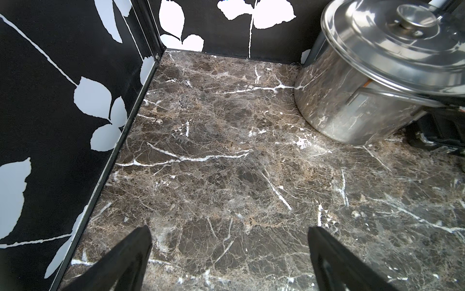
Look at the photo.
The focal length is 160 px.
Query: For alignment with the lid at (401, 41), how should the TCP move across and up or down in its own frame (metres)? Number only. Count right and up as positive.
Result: [0.259, 0.102]
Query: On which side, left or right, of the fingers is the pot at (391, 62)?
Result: right
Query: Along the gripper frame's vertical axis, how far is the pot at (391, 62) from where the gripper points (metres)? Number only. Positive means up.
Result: 0.077
